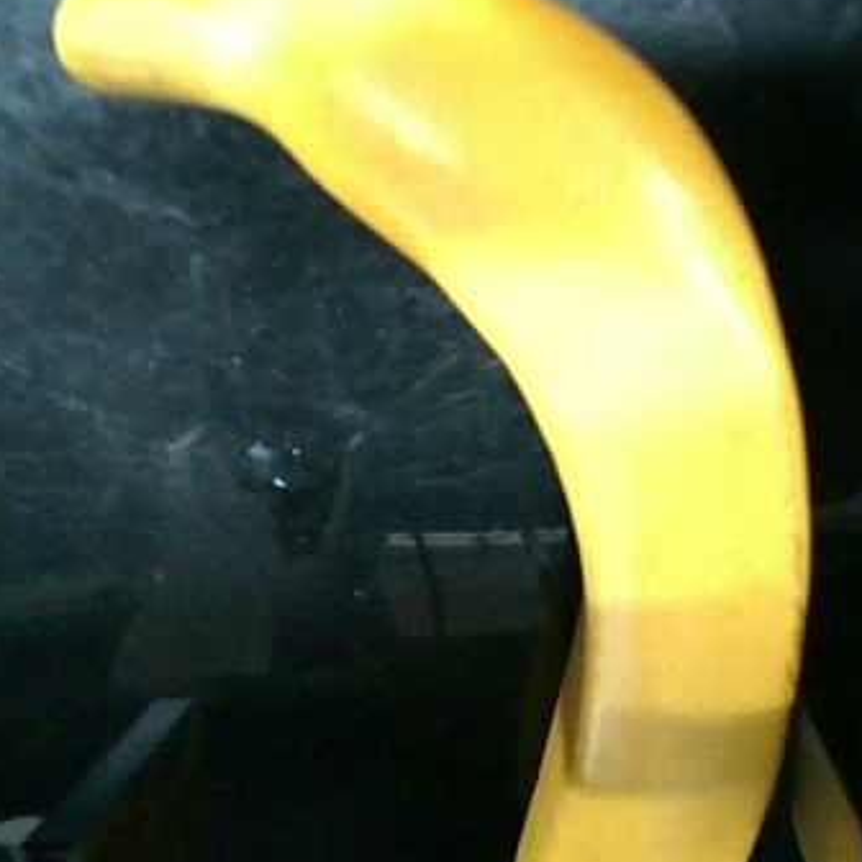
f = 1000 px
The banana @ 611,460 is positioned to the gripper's right.
